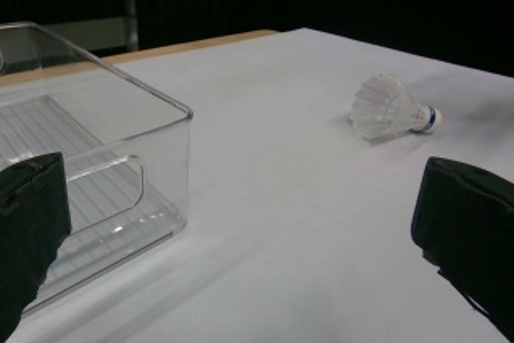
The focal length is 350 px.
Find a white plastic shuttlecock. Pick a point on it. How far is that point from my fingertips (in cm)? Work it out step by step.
Where the fingertips would meet: pixel (237, 178), depth ≈ 11.4 cm
White plastic shuttlecock: pixel (387, 113), depth ≈ 31.9 cm
Forward = object depth - fingertip depth = 31.9 - 11.4 = 20.5 cm
Right of the fingertips ≈ 15.4 cm
Down from the fingertips ≈ -4.5 cm
Total distance = sqrt(forward^2 + right^2 + down^2) = sqrt(20.5^2 + 15.4^2 + (-4.5)^2) = 26.0 cm
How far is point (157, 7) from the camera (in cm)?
152.4
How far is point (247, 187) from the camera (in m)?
0.259
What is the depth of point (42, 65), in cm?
35.3
